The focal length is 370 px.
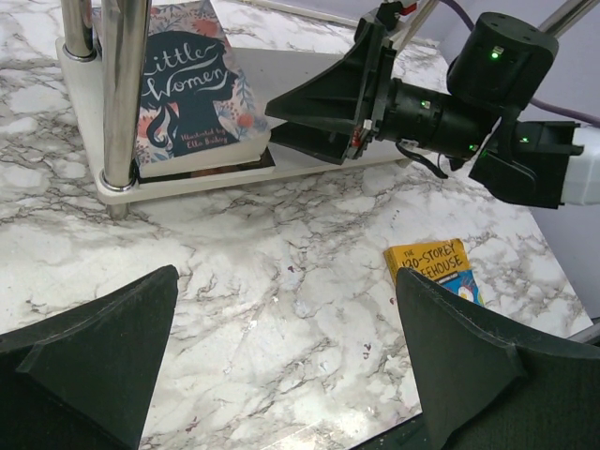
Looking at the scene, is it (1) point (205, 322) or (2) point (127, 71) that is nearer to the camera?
(2) point (127, 71)

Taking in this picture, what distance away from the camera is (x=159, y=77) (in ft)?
1.22

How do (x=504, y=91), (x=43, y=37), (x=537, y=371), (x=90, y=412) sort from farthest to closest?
(x=43, y=37) → (x=504, y=91) → (x=90, y=412) → (x=537, y=371)

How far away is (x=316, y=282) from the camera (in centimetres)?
46.5

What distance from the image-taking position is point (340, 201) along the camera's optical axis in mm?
545

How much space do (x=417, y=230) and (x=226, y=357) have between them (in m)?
0.36

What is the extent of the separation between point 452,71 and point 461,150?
0.07 metres

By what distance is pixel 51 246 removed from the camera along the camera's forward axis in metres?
0.35

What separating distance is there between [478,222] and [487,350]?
0.66m

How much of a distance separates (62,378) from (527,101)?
360 millimetres

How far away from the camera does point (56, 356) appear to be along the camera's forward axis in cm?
7.6

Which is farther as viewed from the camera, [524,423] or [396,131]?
[396,131]

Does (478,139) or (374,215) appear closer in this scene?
(478,139)

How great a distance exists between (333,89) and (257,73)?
0.674 ft

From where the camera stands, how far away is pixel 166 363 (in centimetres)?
35.3

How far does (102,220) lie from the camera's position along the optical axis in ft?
1.26

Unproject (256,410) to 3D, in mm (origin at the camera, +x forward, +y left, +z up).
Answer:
(370, 47, -183)

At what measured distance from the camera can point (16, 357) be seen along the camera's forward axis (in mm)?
65

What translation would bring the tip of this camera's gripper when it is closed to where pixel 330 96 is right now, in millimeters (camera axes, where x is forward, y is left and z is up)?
(173, -31, 136)

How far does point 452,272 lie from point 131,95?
0.47 metres

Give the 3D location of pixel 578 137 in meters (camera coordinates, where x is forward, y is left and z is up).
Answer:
(0.305, -0.231, 0.077)

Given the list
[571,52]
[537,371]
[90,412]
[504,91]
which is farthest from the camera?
[571,52]

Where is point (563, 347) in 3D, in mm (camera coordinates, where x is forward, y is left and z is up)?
(70, -51, -23)

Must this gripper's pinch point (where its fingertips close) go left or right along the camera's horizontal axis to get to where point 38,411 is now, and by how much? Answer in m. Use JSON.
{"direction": "left", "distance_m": 0.045}

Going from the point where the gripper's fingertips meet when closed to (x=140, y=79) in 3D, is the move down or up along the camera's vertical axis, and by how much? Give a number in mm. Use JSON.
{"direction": "up", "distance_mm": 120}

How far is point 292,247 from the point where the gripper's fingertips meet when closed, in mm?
324

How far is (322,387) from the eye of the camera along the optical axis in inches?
16.14
